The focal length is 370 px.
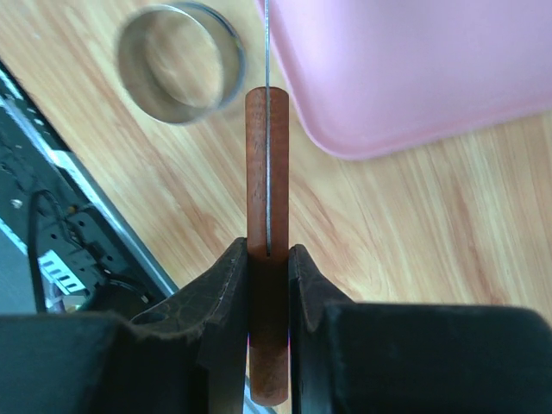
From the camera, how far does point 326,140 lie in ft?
0.806

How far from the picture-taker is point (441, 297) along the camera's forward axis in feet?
0.965

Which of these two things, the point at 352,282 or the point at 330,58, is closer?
the point at 330,58

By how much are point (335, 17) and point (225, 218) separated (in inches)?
6.62

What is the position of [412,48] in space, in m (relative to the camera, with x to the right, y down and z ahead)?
(0.079, -0.091, 0.209)

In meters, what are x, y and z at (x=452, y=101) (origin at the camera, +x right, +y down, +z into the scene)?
(0.106, -0.063, 0.218)

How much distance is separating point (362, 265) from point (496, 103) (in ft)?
0.489

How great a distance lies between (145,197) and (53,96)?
0.333ft

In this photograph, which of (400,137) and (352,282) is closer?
(400,137)

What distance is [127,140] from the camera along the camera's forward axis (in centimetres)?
28.7

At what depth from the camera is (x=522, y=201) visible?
0.241 m

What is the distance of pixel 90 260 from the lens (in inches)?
14.01

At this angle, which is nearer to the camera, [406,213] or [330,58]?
[330,58]

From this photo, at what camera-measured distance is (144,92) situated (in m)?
0.242

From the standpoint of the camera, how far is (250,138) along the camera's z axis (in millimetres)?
118

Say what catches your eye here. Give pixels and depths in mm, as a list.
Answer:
- knife (266,155): 116 mm
- pink tray (458,70): 209 mm

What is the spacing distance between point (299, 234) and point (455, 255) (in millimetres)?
119

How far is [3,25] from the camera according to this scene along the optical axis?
262mm
